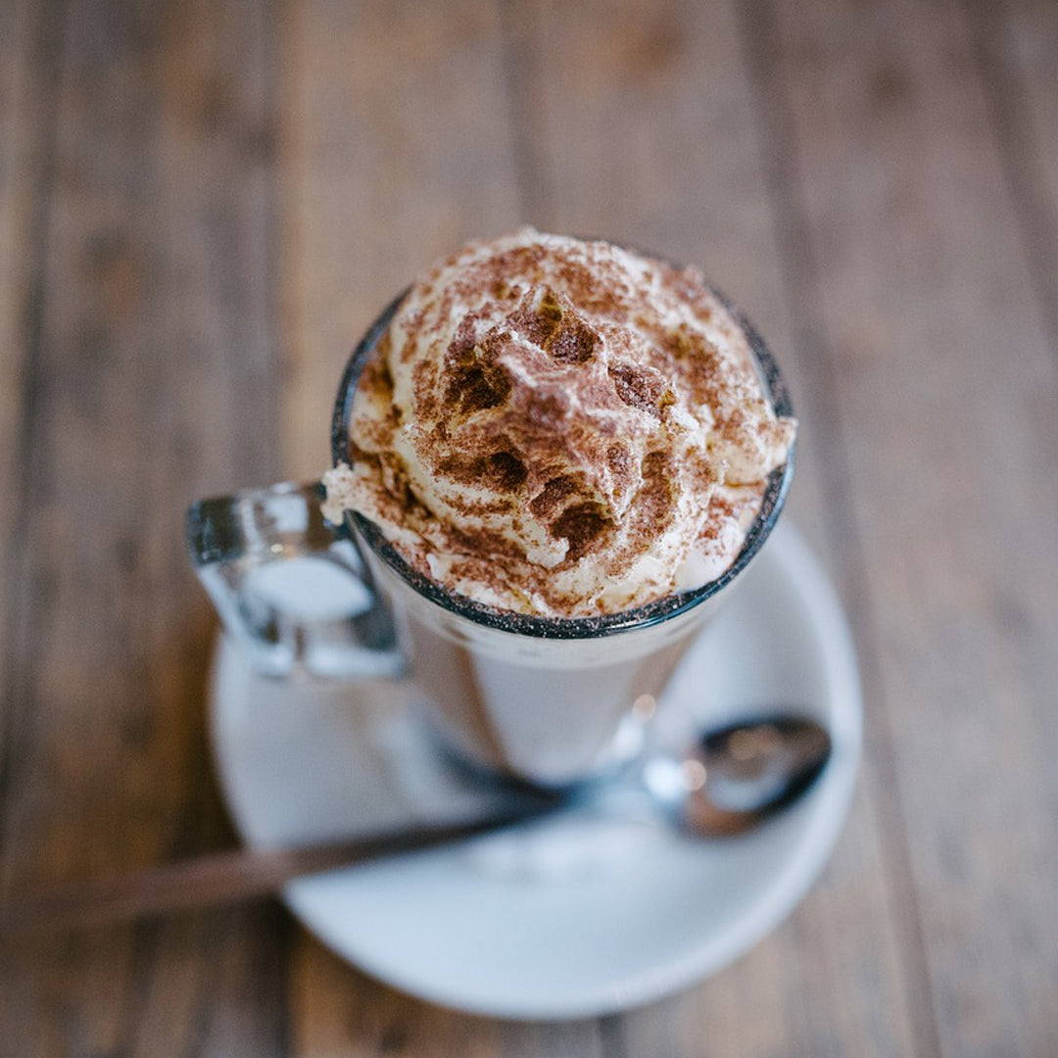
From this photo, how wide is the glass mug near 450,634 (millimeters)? About 79mm.
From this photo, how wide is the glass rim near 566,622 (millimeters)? About 73mm.
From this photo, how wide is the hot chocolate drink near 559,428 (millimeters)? About 74mm.
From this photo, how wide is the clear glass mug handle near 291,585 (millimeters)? About 29mm.
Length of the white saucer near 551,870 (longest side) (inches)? around 5.3in
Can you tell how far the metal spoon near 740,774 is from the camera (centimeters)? The camera is 34.5cm from the metal spoon near 740,774.
